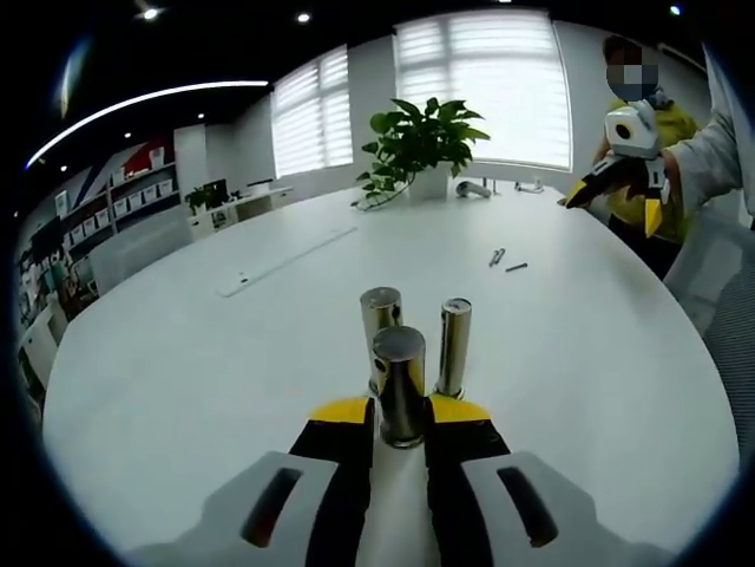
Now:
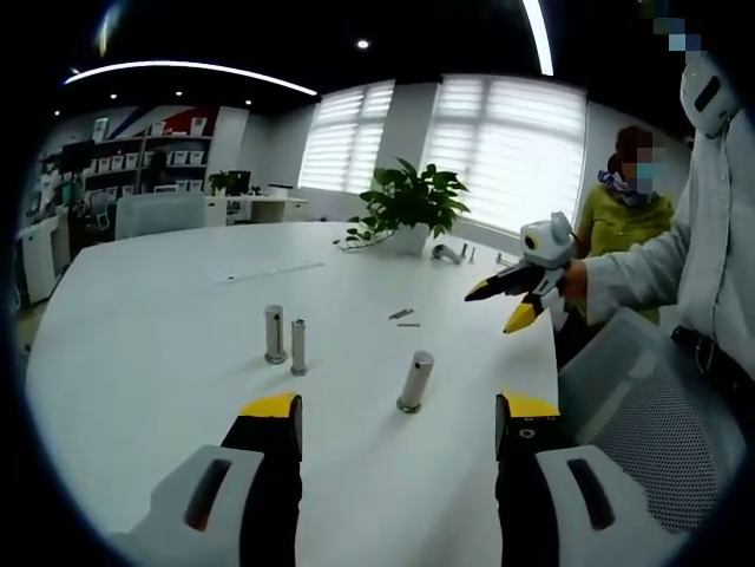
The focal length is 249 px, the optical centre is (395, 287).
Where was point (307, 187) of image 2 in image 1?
[287, 174]
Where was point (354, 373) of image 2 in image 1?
[525, 357]
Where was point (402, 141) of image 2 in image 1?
[373, 99]
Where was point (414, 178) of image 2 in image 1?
[417, 117]
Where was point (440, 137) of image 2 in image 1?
[411, 85]
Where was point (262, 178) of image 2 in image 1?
[239, 182]
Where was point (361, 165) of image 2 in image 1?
[337, 136]
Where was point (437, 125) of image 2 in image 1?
[404, 75]
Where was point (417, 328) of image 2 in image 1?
[526, 269]
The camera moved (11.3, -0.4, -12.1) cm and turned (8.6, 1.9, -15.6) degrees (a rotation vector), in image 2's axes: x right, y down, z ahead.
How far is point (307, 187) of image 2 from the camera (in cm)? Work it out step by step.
Match in image 1: (287, 174)
Lens distortion: too large to triangulate
Depth ~ 374.5 cm
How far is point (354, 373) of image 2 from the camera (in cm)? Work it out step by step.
Match in image 1: (525, 357)
Lens distortion: too large to triangulate
Depth ~ 26.6 cm
